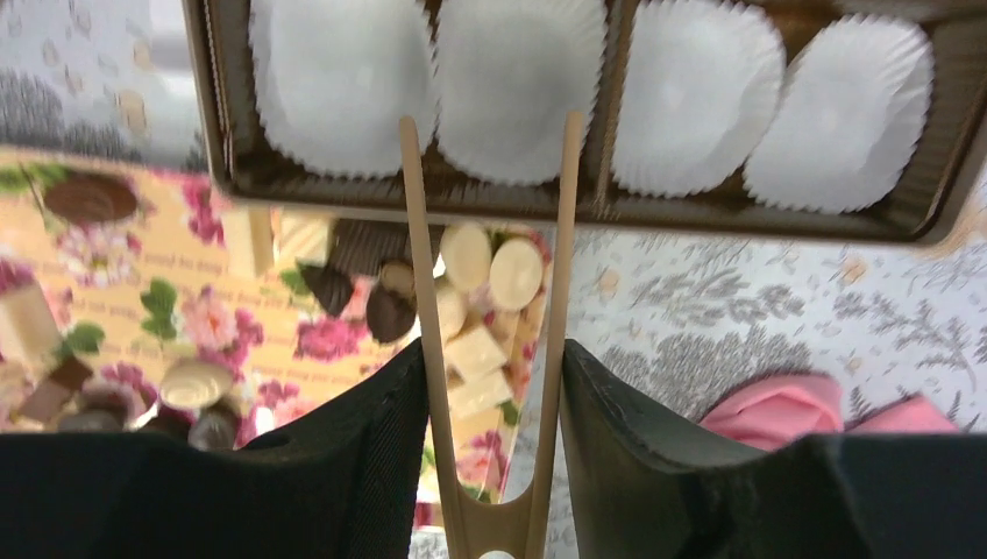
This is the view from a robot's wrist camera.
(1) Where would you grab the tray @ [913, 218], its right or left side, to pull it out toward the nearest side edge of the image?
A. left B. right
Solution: B
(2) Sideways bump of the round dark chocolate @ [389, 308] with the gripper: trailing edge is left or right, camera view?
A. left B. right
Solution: B
